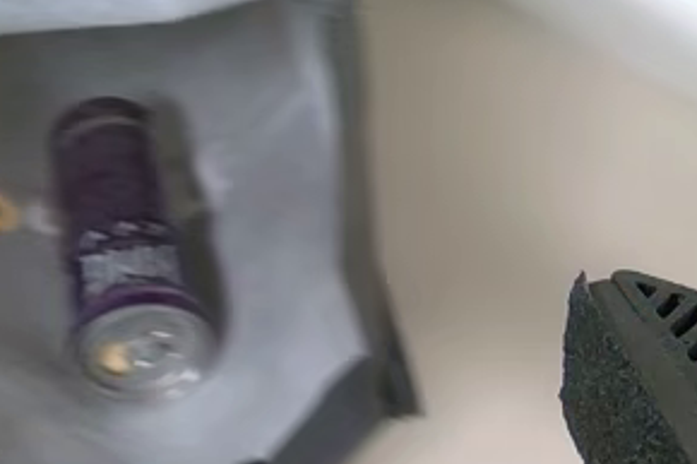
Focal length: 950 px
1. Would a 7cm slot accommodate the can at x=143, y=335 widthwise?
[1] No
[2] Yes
2
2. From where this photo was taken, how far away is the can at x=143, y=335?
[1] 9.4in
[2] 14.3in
2
